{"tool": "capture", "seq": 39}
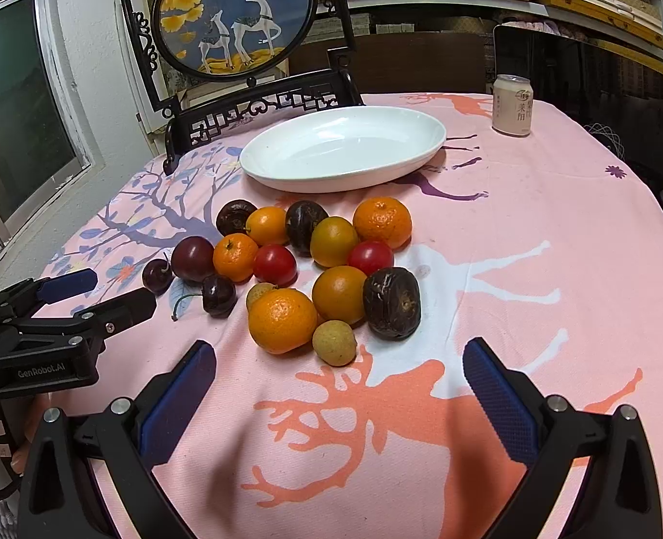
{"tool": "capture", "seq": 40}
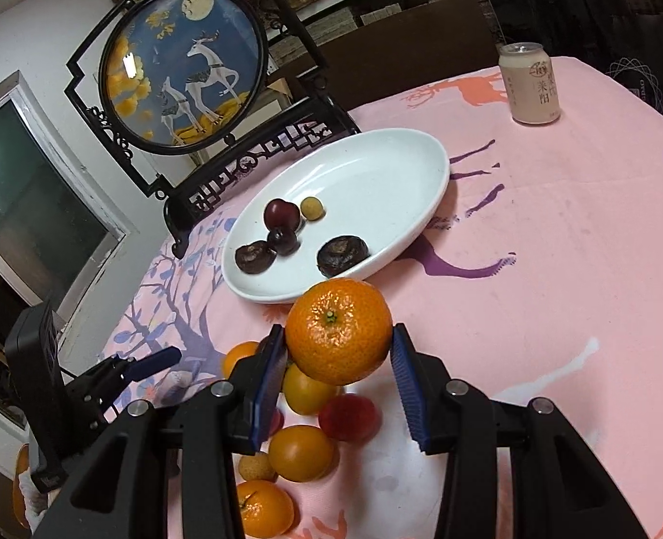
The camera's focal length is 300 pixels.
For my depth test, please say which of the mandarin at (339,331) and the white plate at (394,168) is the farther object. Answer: The white plate.
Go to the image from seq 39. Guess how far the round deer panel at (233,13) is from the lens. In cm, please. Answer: 35.8 cm.
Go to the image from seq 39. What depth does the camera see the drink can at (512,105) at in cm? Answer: 32.1 cm.
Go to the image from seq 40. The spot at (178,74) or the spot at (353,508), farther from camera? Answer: The spot at (178,74).
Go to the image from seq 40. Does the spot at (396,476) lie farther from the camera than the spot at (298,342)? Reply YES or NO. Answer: YES.
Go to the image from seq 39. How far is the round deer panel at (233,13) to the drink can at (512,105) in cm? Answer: 49.0 cm.
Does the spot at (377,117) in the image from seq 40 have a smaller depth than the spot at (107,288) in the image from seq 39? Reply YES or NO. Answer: NO.
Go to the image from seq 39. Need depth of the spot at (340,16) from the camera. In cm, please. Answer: 39.2 cm.
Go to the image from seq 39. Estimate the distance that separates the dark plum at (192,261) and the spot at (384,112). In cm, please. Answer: 35.2 cm.
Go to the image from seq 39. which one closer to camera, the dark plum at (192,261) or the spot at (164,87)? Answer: The dark plum at (192,261).
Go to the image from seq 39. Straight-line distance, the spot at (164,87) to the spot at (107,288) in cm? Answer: 146.5 cm.
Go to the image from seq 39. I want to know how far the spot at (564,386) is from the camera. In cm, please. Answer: 12.0 cm.
